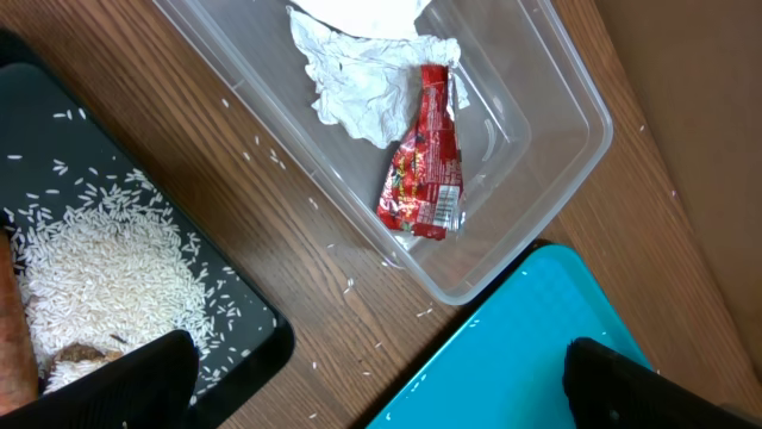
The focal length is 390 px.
The approach-axis offset between the TCP and the red wrapper is 0.220 m.
Depth-wise, along the approach, the black tray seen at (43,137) lies in front of the fingers by 0.170 m.
The left/right displacement of the black tray relative to the tool tip is 0.216 m left.
Compared with the jaws, the red wrapper is off to the right.
